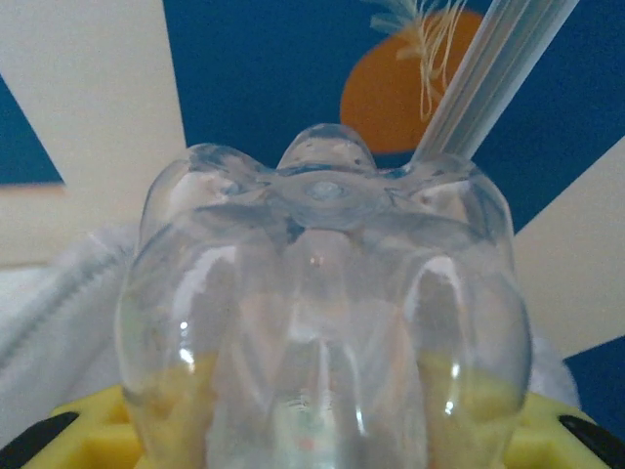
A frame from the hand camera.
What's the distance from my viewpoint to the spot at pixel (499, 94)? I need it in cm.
34.5 cm
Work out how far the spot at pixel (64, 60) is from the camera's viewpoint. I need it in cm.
28.0 cm
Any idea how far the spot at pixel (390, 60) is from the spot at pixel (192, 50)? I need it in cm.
16.4 cm
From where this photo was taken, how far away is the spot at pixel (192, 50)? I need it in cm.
29.2 cm
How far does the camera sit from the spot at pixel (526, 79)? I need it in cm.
32.3 cm
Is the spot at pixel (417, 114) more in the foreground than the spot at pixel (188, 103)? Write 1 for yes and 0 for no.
0
